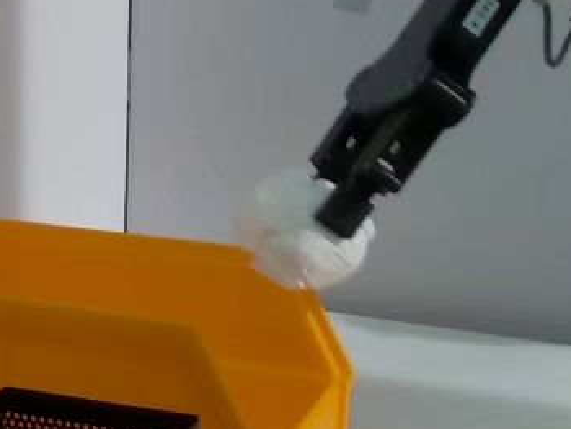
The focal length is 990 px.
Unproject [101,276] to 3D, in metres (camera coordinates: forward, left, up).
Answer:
(0.522, 0.097, -0.033)

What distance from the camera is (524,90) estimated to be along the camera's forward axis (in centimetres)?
79.8

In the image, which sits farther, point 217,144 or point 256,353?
point 217,144

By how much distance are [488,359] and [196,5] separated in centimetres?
38.6

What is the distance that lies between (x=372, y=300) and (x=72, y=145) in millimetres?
286

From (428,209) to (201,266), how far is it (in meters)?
0.36

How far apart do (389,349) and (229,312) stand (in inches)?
9.59

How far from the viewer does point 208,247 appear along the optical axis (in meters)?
0.51

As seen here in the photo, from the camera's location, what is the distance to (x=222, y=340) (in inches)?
20.12

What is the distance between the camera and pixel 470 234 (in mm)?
827

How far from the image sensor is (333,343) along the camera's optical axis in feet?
1.65

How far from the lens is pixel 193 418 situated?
1.052 feet

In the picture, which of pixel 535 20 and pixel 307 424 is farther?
pixel 535 20

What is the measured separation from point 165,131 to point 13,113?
0.19 m

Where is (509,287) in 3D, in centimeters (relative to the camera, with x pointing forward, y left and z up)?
(82.6, -18.3, -6.0)

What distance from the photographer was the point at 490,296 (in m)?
0.83

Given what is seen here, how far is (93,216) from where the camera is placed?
85.3 centimetres

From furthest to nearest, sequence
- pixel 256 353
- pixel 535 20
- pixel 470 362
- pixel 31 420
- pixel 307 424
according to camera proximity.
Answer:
1. pixel 535 20
2. pixel 470 362
3. pixel 256 353
4. pixel 307 424
5. pixel 31 420

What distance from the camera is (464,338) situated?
758 mm

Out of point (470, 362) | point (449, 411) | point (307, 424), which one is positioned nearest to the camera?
point (307, 424)

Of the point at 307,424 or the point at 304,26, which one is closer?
the point at 307,424

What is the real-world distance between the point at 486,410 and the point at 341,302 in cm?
25.9

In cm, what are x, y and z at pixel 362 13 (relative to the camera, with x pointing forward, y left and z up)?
(82.0, -6.4, 16.6)
